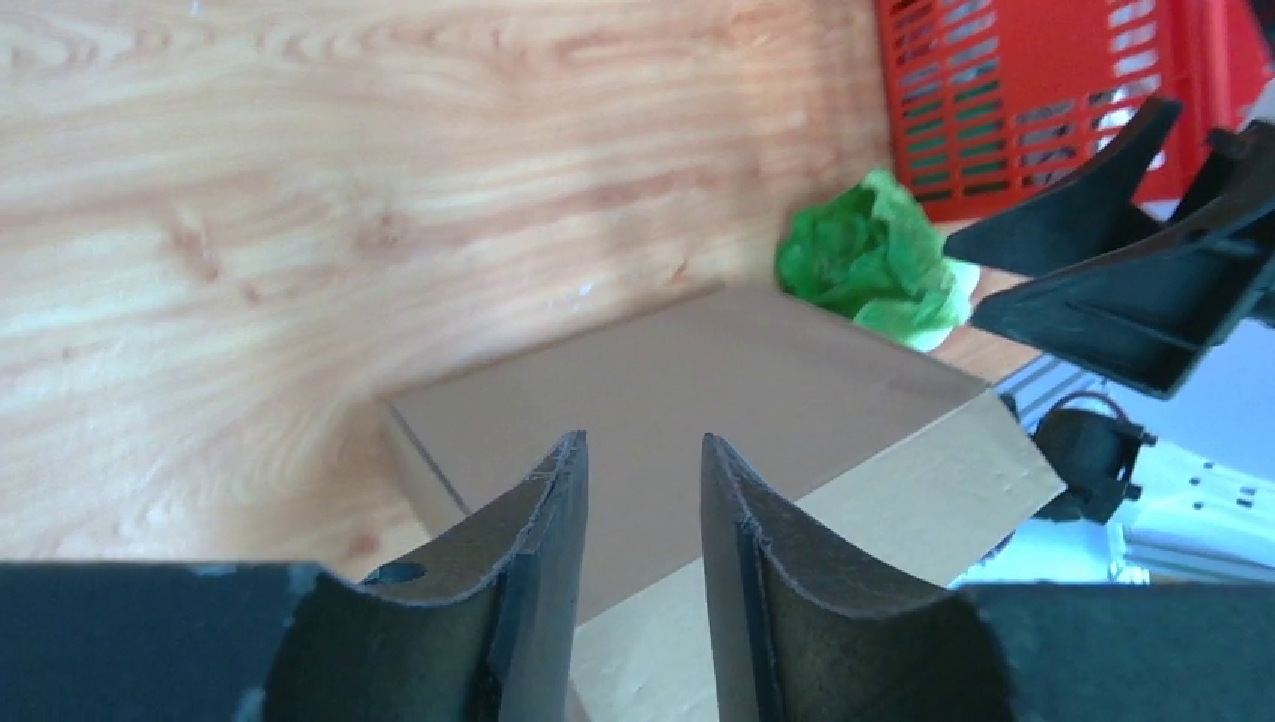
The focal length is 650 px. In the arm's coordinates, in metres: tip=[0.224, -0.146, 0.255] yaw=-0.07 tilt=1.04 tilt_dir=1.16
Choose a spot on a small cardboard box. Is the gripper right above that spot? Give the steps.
Small cardboard box: pixel (878, 435)
Spot straight below the gripper: (438, 420)
Error right in the picture: about 0.162 m
Error up in the picture: about -0.003 m
Picture right, in the arm's axes = (cos(yaw), sin(yaw)) = (cos(-0.07), sin(-0.07)) = (0.998, -0.070)
Picture up, in the arm's axes = (-sin(yaw), cos(yaw)) = (0.070, 0.998)
Move = error right * picture right + error up * picture up = 0.162 * (0.998, -0.070) + (-0.003) * (0.070, 0.998) = (0.161, -0.014) m
Goal = tip + move = (0.224, -0.146) + (0.161, -0.014) = (0.385, -0.160) m
Distance to move = sqrt(0.161^2 + (-0.014)^2) = 0.162 m
Lined up (within 0.02 m)? 0.162 >= 0.02, so no
